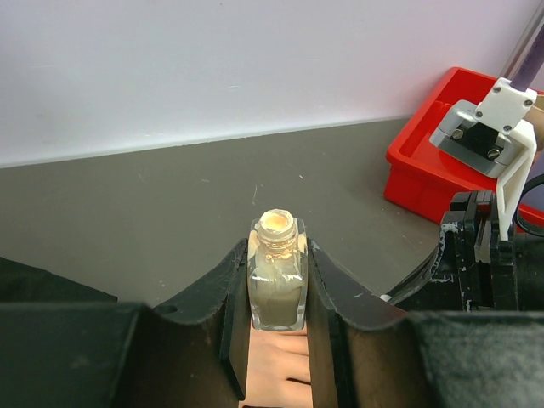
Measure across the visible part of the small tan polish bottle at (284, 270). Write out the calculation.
Real span ≈ 2.0 cm
Endpoints: (247, 270), (308, 270)
Span in the image = 308 − 247 = 61 px
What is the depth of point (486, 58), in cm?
70.2
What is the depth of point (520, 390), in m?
0.029
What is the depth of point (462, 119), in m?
0.170
